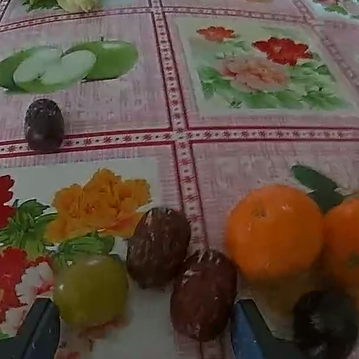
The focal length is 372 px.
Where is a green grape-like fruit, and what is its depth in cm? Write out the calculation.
Location: (89, 289)
Edges: (88, 257), (95, 330)
Size in the image = √((95 − 88)² + (330 − 257)²) = 73 px
Physical size ≈ 2.5 cm
Depth = focal length × physical size / size in the image = 372 × 2.5 / 73 = 12.7 cm
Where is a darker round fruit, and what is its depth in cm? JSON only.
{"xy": [325, 326], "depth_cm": 10.7}
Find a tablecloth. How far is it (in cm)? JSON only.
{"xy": [271, 103], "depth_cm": 18.5}
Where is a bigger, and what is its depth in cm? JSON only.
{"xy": [272, 232], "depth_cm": 11.5}
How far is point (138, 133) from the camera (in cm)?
17.3
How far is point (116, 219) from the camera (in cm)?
14.9
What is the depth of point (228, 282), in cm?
11.9
